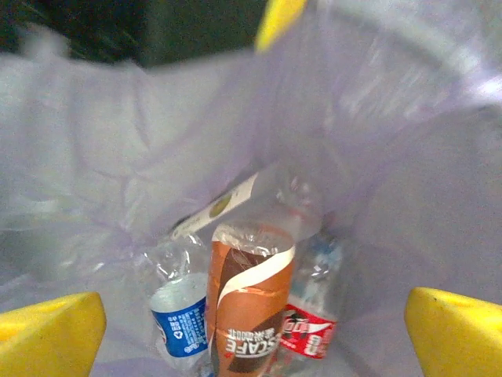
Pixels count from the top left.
### Which lies at a greater distance from the gripper's fingertips, the red-label bottle at 310,336 or the brown coffee bottle at 251,306? Answer in JSON.
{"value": "red-label bottle"}

### Is the blue-label bottle at 178,326 located left or right of the gripper in the camera view? Answer in JSON.
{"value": "left"}

